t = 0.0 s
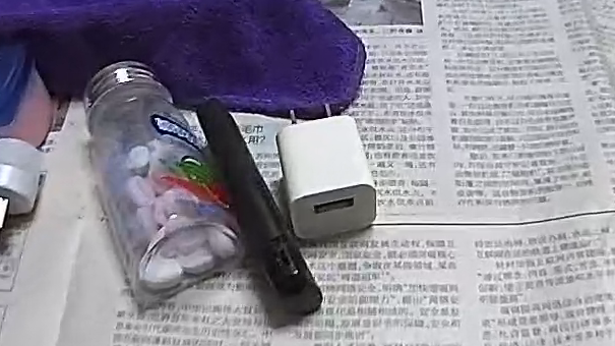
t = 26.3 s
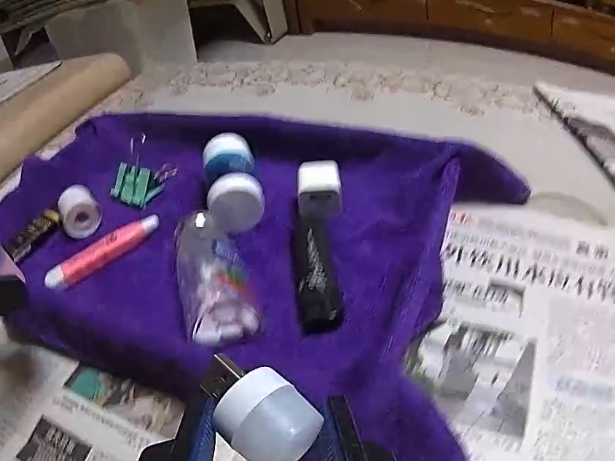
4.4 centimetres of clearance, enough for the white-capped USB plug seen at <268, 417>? yep
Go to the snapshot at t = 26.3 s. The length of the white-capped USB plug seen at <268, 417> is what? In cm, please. 3.5 centimetres
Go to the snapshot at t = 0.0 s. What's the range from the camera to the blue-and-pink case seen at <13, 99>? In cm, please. 20.8 centimetres
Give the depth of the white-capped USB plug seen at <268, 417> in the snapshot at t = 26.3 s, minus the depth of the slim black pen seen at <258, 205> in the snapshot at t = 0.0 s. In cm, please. -8.2 centimetres
